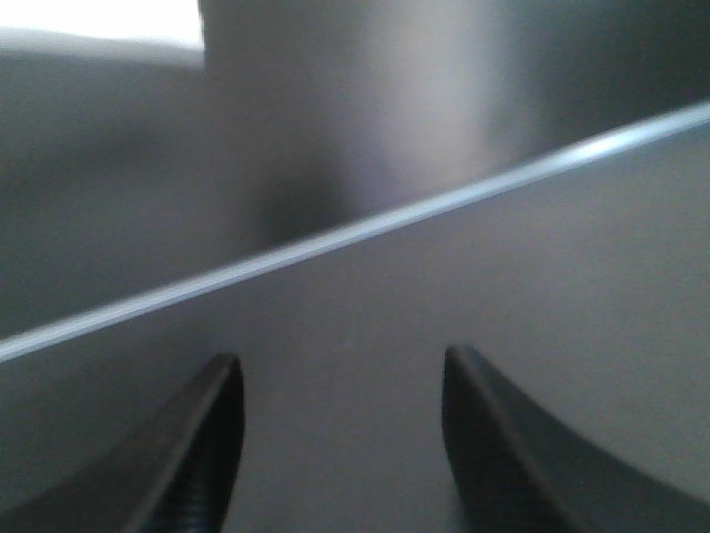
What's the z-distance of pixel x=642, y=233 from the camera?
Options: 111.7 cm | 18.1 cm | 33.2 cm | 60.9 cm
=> 60.9 cm
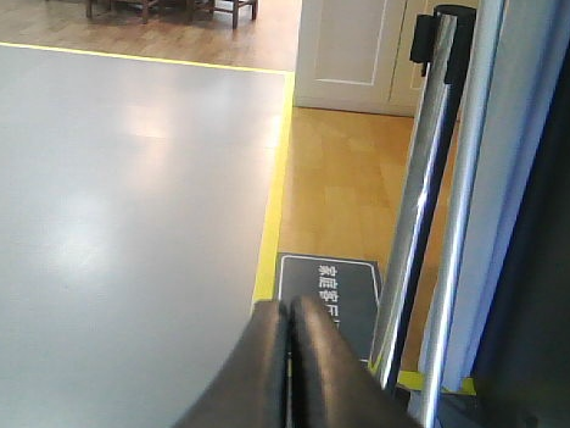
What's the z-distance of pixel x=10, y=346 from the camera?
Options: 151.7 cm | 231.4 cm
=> 151.7 cm
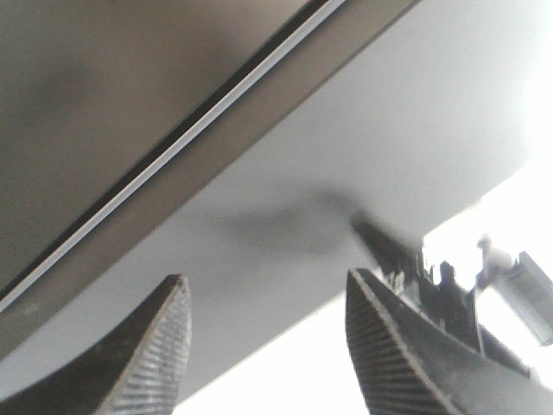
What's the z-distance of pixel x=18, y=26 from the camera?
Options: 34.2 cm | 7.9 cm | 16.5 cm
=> 16.5 cm
